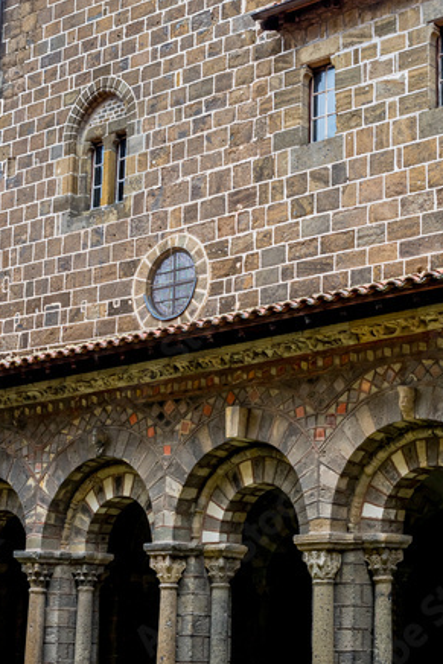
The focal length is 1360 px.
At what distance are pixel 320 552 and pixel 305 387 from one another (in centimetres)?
165

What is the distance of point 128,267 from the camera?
1817 cm

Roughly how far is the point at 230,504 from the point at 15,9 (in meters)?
9.97

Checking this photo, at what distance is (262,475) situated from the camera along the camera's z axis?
14.1 meters

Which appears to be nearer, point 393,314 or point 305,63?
point 393,314

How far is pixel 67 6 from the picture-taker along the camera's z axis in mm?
20114

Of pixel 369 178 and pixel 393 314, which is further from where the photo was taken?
pixel 369 178

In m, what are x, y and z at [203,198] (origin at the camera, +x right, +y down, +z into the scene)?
(-0.23, -1.69, 17.33)

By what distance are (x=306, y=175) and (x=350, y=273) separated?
1.49 meters

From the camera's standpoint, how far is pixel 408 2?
15.5 meters

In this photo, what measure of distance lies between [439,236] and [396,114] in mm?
1664

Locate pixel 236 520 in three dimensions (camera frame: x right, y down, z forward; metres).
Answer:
(0.16, 2.01, 14.45)

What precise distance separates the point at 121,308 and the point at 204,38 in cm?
369

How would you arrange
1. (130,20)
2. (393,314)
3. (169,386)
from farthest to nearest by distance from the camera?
1. (130,20)
2. (169,386)
3. (393,314)

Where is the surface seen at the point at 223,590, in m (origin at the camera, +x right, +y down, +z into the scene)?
(0.02, 2.74, 14.34)

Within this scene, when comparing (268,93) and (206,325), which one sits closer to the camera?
(206,325)

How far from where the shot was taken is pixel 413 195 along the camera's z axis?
14911mm

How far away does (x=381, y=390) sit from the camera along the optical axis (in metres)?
12.8

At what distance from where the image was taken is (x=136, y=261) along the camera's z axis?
712 inches

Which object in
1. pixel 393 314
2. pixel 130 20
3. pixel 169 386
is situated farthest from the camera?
pixel 130 20

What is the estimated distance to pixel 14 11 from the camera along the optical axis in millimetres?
21010

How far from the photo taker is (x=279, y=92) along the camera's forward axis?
1671 cm

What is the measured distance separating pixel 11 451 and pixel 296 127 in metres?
5.20
